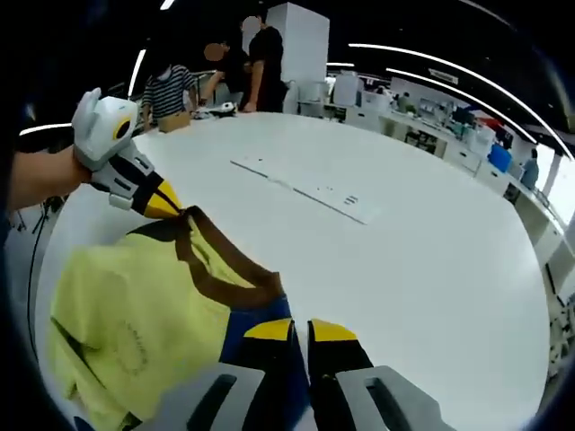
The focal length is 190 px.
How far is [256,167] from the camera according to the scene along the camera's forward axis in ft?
1.082

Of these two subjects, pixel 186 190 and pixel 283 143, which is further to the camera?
pixel 283 143

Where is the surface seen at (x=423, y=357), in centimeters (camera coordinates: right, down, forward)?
(10.4, 10.3, 10.1)

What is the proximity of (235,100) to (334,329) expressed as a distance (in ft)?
5.146

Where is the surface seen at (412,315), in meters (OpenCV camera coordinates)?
(0.103, 0.075, 0.131)

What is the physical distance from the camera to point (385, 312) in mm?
136

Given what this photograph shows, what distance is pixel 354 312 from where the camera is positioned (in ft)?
0.457

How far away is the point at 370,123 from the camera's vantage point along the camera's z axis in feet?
5.665

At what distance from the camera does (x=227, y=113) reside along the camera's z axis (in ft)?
2.880

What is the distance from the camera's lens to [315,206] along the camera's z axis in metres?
0.244

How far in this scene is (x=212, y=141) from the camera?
19.33 inches

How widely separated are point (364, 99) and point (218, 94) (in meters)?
1.540

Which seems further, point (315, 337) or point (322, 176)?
point (322, 176)

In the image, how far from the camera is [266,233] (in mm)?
205

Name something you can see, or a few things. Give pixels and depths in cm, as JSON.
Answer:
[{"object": "flat white strip", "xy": [305, 190], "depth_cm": 27.1}]

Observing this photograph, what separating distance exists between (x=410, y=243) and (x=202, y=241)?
0.756ft

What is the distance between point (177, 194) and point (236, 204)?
0.122 m

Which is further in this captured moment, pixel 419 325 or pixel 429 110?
pixel 429 110
